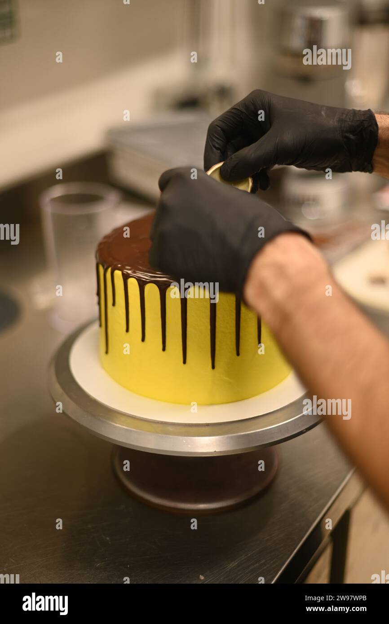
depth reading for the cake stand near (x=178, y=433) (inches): 39
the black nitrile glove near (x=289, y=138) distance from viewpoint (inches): 42
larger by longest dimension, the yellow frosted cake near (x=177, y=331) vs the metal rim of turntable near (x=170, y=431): metal rim of turntable
